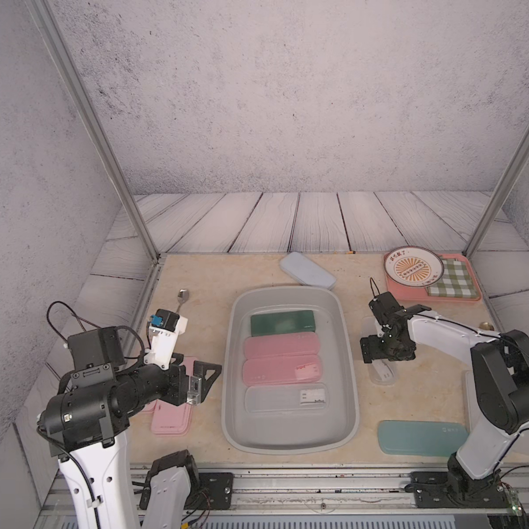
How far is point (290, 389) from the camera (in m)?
0.88
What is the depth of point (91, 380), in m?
0.44
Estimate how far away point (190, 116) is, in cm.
89.7
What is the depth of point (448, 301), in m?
1.09
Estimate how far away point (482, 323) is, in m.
1.02
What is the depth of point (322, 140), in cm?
94.8
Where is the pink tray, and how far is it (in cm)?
(458, 277), 114.9 cm
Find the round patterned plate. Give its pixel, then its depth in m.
(408, 266), 1.178 m
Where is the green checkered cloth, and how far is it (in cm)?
(456, 280), 113.1 cm
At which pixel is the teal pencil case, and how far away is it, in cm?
(402, 437), 82.9 cm
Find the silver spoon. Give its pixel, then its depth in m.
(183, 294), 1.101 m
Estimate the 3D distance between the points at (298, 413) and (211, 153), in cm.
76.7
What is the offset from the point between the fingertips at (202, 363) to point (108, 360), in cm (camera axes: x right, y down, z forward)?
-8.3, -4.8, -17.1
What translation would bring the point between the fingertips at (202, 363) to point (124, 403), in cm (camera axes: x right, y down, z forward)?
-4.0, -0.5, -21.2
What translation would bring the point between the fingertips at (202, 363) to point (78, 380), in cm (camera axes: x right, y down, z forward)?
-10.8, -2.9, -19.6
